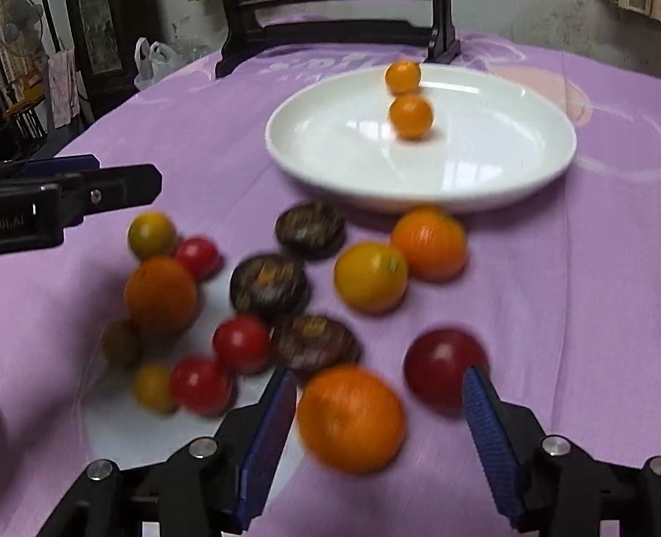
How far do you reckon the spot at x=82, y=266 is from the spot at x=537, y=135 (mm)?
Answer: Approximately 405 mm.
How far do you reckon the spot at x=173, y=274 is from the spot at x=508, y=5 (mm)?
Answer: Approximately 1088 mm.
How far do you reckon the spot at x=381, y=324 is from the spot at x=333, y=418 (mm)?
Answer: Approximately 71 mm.
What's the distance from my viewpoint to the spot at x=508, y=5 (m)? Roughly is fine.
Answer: 0.78 m.
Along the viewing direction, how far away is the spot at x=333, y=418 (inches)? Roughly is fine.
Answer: Maybe 5 in.
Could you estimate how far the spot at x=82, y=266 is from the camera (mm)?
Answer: Maybe 276 mm.
